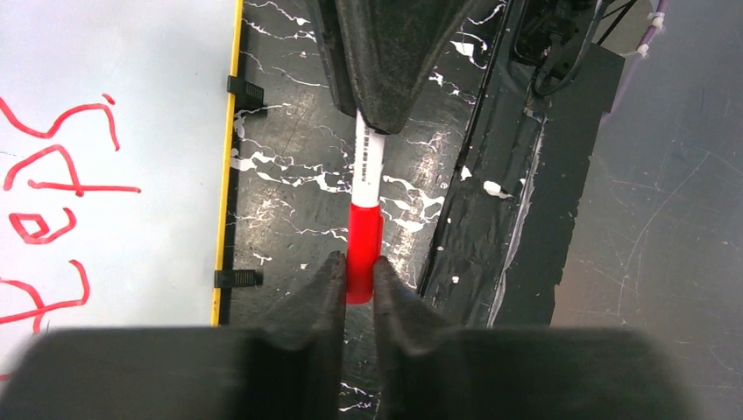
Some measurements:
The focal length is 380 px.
### How far across, left or right, is the whiteboard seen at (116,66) from the jaws? Reply in plain English.
Roughly 6 inches to the left.

### Tell me how much farther the gripper must advance to line up with the whiteboard. Reply in plain English.
The whiteboard: 5 inches.

### Give me the depth of the marker. Reply in plain English.
I'd say 5 inches.

### is it lined up with the marker within 2 inches or not
(yes/no)
yes

